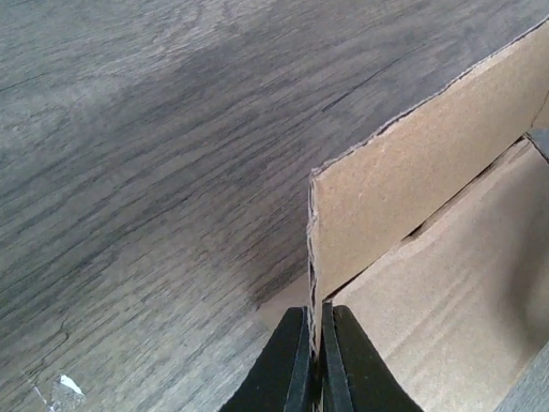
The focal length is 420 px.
> What is the projected distance from the fingertips to the small brown cardboard box near (459, 248) along the approach direction? Use centimetres.
about 4.3 centimeters
> How far do I need to slide sideways to line up with the small brown cardboard box near (459, 248)? Use centimetres.
right 4.6 centimeters
